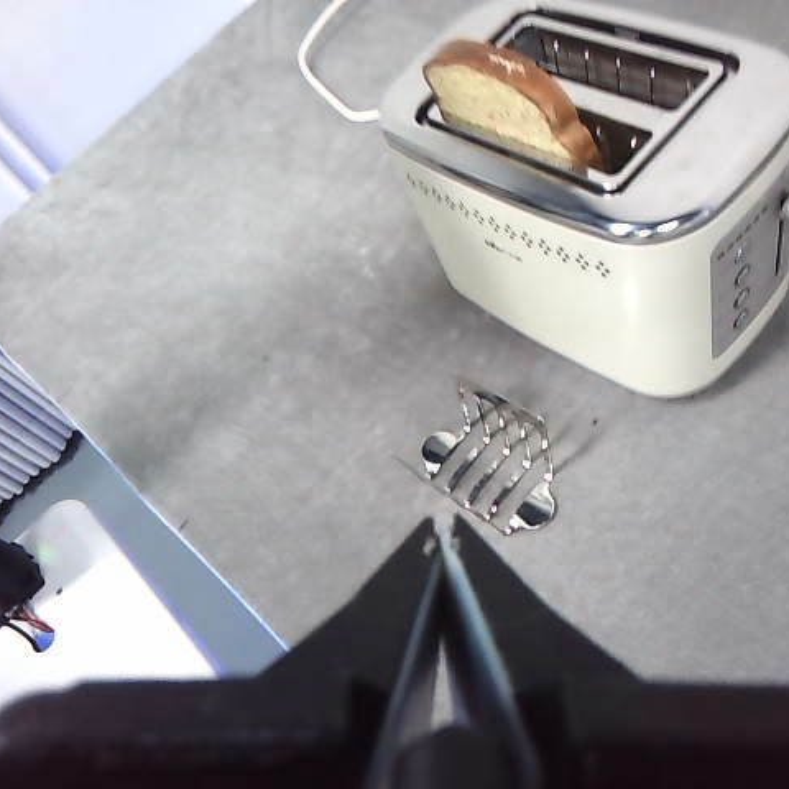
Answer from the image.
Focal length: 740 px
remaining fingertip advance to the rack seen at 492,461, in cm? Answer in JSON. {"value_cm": 37.3}
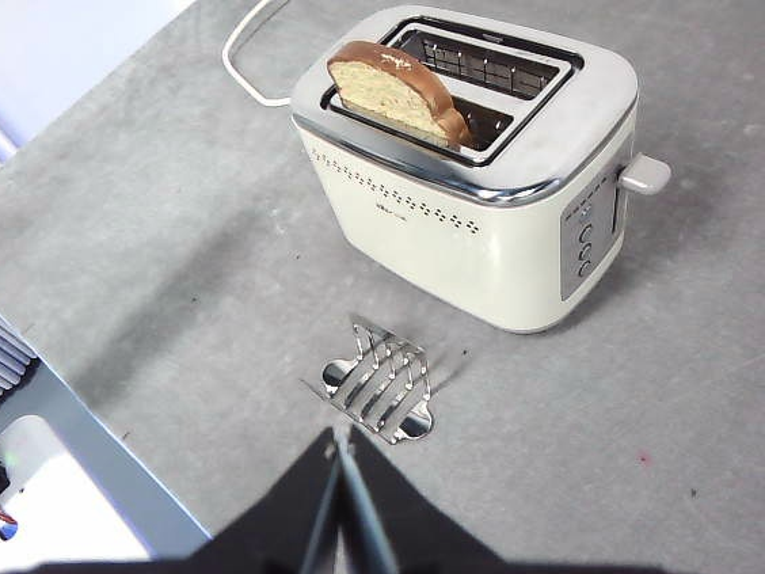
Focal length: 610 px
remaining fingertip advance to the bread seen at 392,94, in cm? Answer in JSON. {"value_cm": 33.5}
